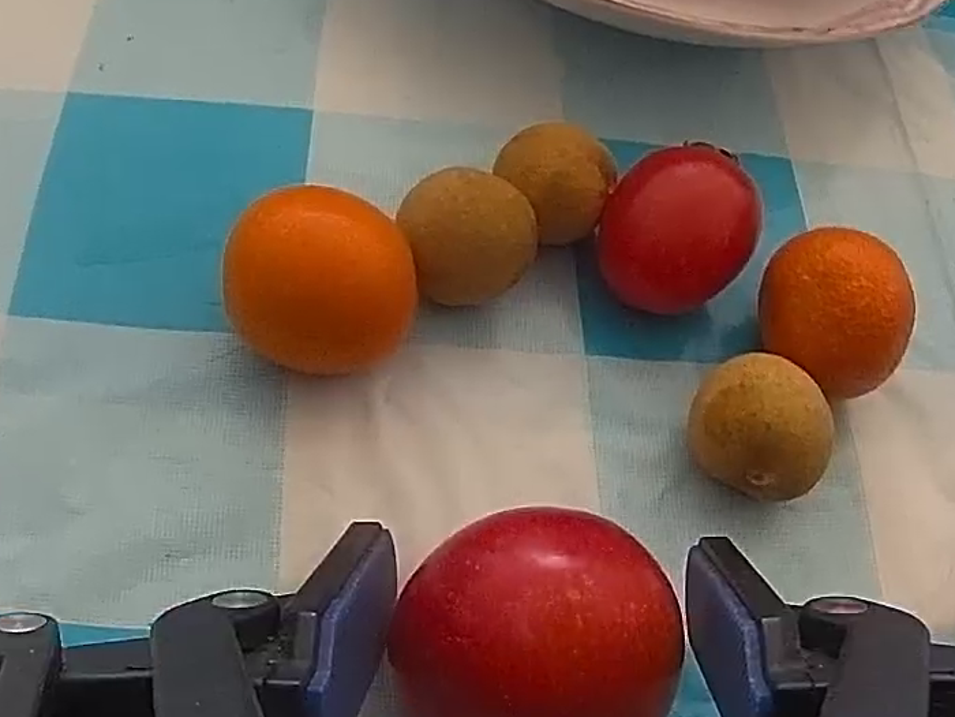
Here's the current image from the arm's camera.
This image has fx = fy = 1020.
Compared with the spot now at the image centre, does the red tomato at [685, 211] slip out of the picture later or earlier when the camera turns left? earlier
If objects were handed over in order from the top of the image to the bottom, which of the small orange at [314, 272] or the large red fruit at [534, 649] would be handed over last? the large red fruit
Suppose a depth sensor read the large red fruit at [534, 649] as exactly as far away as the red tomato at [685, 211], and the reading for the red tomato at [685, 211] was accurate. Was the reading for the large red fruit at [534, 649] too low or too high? too high
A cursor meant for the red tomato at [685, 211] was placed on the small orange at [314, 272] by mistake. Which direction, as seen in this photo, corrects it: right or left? right
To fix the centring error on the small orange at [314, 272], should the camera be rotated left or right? left
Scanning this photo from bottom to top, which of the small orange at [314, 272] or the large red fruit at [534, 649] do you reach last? the small orange
